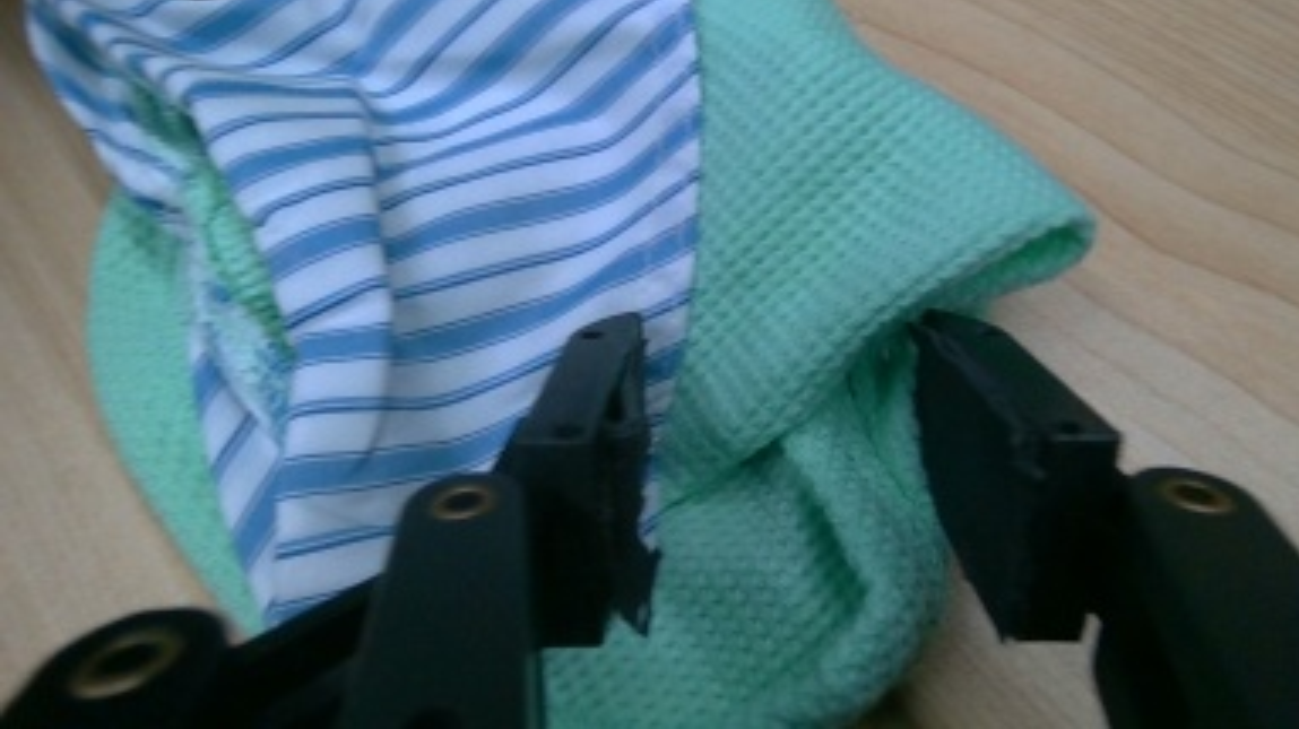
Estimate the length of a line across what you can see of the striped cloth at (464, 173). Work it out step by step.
Physical span ≈ 7.5 cm
Endpoints: (192, 284), (698, 80)
Span in the image = √((698 − 192)² + (284 − 80)²) = 546 px
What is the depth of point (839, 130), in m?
0.09
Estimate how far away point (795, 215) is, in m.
0.09
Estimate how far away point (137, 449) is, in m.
0.11
